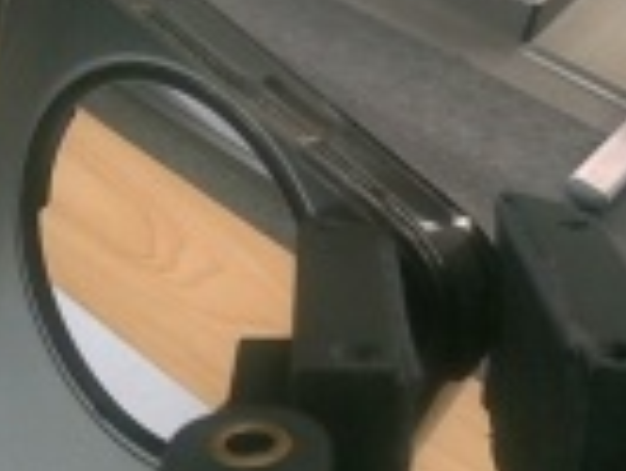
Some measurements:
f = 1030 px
Depth estimate for point (421, 233), please. Measure in cm. No need to be exact. Number only. 10
Compute the depth of point (491, 261) in camera coordinates. Measure in cm. No need to be exact. Number only. 10
Find how much deeper point (402, 129) is than point (505, 360) in this image. Measure in cm. No need to be exact. Number only. 145
